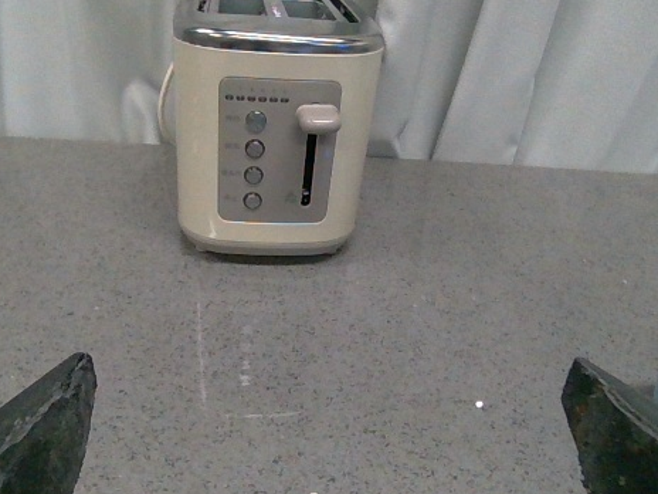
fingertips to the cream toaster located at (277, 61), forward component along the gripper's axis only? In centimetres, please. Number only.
32.8
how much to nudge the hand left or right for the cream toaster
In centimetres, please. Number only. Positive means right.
-0.6
